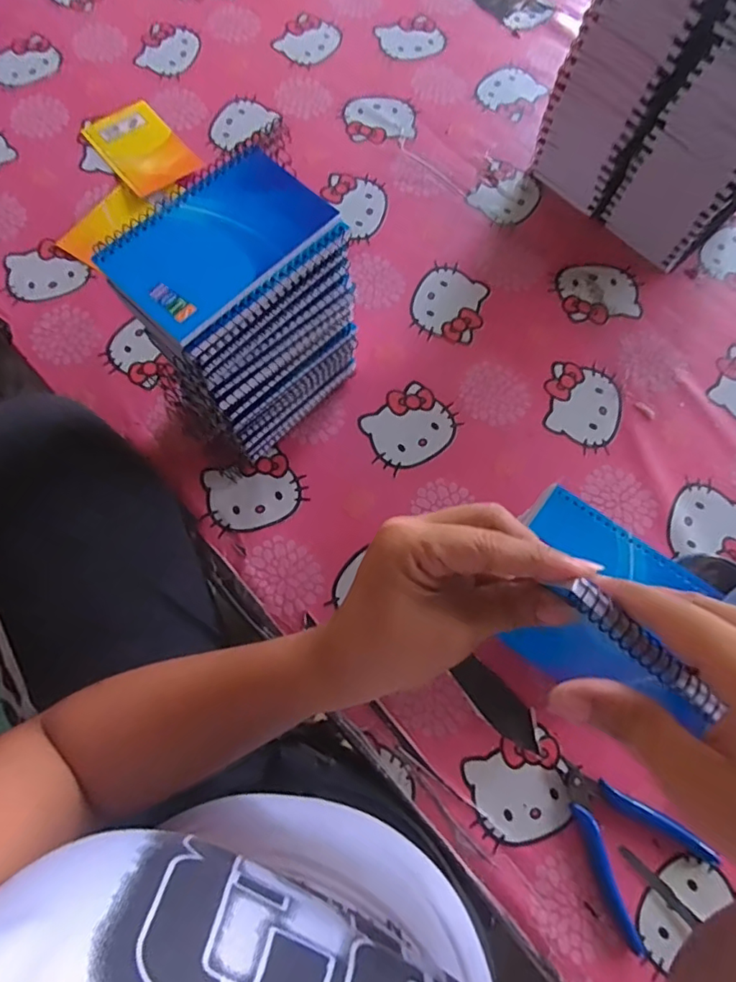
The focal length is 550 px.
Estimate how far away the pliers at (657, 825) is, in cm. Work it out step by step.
Edge pixels: (567, 765), (647, 959)
Actual size across the line of sight ~ 15.2 cm
Size in the image = sqrt((647 - 567)**2 + (959 - 765)**2) = 210 px
Depth = focal length * actual size / size in the image = 550 * 15.2 / 210 = 39.8 cm
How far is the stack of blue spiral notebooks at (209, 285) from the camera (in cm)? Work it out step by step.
Edge pixels: (178, 193), (325, 398)
Actual size across the line of sight ~ 19.3 cm
Size in the image = sqrt((325 - 178)**2 + (398 - 193)**2) = 252 px
Depth = focal length * actual size / size in the image = 550 * 19.3 / 252 = 42.1 cm
